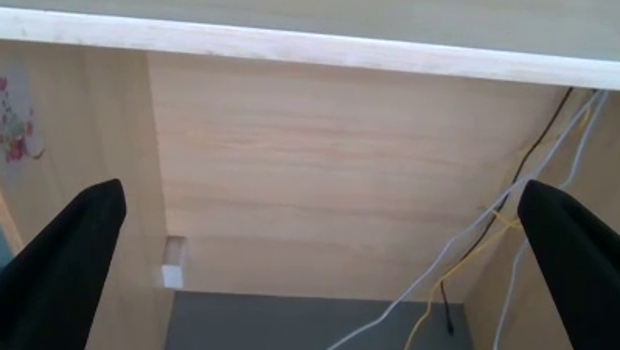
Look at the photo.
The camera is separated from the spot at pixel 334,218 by 109.0 centimetres.
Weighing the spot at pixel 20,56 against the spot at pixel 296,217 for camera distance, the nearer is the spot at pixel 20,56.
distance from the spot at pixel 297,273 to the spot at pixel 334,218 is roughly 19.7 centimetres
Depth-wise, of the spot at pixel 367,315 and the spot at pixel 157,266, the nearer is the spot at pixel 157,266.
